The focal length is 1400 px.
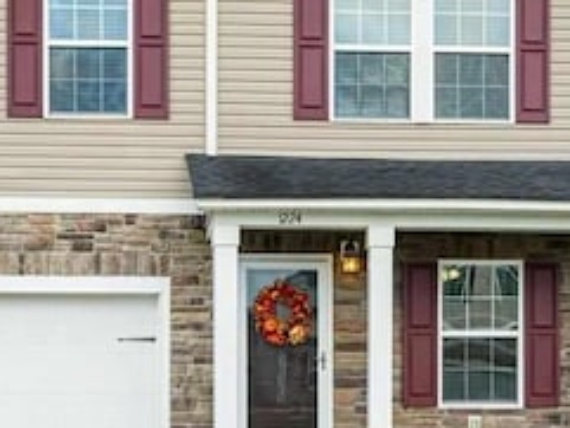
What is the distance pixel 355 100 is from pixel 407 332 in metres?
2.35

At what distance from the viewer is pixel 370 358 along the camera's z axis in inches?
500

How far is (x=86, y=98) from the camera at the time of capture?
44.6ft

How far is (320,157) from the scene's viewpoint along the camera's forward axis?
45.5 ft

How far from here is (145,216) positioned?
1359cm

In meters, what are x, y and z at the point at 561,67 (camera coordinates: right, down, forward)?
(2.80, -1.49, 14.26)

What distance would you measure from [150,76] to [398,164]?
258cm

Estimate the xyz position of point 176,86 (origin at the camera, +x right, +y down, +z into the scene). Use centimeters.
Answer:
(-107, -126, 1370)

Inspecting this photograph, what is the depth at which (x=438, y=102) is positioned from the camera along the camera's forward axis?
554 inches

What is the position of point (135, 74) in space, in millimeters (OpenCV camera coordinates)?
(-1461, -1368, 13620)

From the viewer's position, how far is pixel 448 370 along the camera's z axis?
552 inches

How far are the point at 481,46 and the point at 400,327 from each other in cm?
293

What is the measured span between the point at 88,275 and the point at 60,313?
512 mm

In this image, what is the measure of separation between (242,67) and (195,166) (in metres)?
1.18

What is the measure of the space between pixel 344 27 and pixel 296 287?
8.66 ft

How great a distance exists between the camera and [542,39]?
46.5 feet

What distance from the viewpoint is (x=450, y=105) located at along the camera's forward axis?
46.2ft

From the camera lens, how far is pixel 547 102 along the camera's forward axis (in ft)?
46.6
